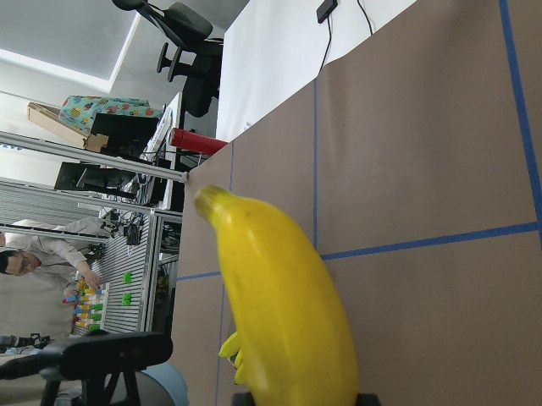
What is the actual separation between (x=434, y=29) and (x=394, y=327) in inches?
18.10

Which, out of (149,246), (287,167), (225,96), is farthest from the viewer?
(149,246)

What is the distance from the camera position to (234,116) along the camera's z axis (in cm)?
149.9

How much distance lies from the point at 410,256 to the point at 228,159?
75.0cm

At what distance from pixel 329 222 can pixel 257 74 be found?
815mm

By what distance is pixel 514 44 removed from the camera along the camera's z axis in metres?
0.490

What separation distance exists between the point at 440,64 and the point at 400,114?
0.304ft

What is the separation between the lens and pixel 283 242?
143 mm

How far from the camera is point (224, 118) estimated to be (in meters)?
1.570

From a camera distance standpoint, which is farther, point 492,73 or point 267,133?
point 267,133

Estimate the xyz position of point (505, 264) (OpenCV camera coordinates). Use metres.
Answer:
(0.273, 0.073, 0.456)

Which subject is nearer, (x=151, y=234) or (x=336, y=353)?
(x=336, y=353)

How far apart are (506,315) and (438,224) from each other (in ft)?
0.468

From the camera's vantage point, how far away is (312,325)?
0.130 meters

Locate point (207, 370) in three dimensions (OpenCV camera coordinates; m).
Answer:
(-0.178, 0.471, 1.085)

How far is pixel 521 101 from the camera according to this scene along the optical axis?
471 mm

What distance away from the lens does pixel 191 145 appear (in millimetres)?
1361

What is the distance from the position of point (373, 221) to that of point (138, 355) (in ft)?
1.431

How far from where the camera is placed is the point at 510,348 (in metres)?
0.435

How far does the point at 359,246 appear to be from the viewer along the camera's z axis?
663 millimetres

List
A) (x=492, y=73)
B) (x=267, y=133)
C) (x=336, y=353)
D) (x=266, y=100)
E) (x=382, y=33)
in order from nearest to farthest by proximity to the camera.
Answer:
(x=336, y=353) < (x=492, y=73) < (x=382, y=33) < (x=267, y=133) < (x=266, y=100)

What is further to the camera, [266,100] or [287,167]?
[266,100]

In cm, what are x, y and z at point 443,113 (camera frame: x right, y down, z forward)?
(24.8, -12.7, 56.3)
